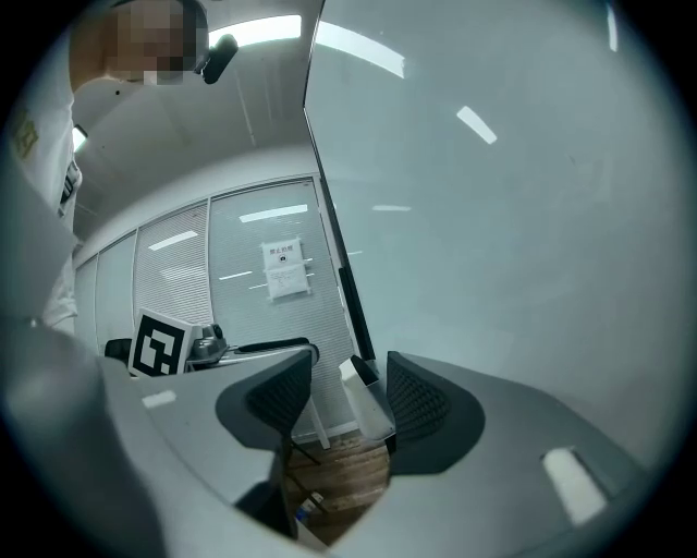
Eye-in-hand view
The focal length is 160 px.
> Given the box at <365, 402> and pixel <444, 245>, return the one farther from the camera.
The box at <365, 402>
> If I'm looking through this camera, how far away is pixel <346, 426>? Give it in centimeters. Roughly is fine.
109 cm
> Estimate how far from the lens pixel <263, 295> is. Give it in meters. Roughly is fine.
1.19 m
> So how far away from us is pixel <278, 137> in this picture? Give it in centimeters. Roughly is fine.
148 cm
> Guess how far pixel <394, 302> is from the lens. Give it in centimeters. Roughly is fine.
19 cm
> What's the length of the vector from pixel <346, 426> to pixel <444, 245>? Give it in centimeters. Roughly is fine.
162 cm
